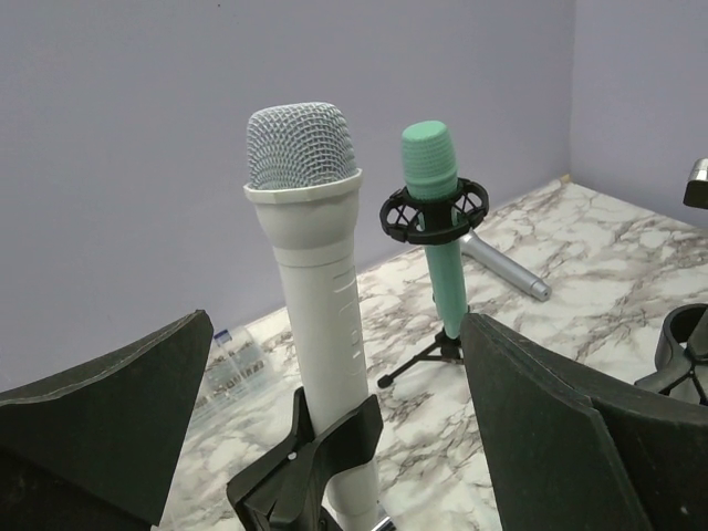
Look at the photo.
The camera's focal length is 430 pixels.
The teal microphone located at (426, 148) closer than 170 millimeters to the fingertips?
no

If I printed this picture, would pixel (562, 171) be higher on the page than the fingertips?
yes

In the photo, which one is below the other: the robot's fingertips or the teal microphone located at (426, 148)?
the robot's fingertips

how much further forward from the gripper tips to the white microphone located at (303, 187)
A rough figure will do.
5 centimeters

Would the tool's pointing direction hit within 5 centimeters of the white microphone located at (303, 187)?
yes

